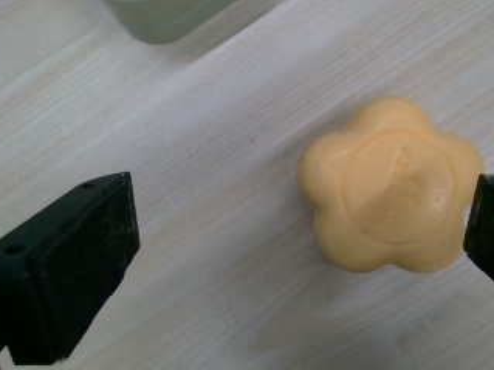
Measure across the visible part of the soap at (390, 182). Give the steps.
Actual span ≈ 5.7 cm
Opposite edges: (390, 98), (390, 263)
Span in the image = 263 − 98 = 165 px
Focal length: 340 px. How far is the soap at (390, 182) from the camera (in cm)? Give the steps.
Distance = focal length × actual span / span in the image = 340 × 5.7 / 165 = 11.7 cm
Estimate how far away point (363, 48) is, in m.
0.149
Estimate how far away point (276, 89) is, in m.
0.149
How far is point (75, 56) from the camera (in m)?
0.150
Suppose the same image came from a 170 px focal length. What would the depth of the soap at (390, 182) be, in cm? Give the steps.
Distance = focal length × actual span / span in the image = 170 × 5.7 / 165 = 5.9 cm
